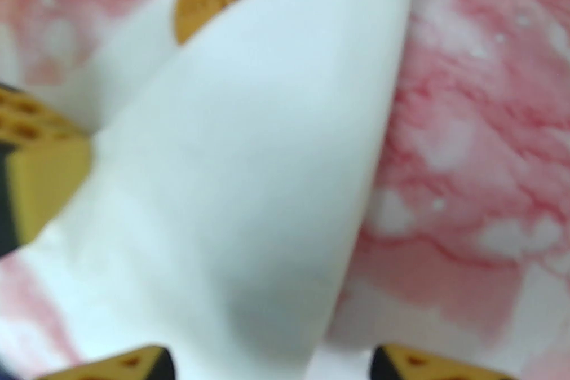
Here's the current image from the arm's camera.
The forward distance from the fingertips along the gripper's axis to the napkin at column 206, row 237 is 3.4 cm.
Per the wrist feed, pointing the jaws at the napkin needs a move up.
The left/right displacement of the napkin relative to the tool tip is 2.2 cm to the left.
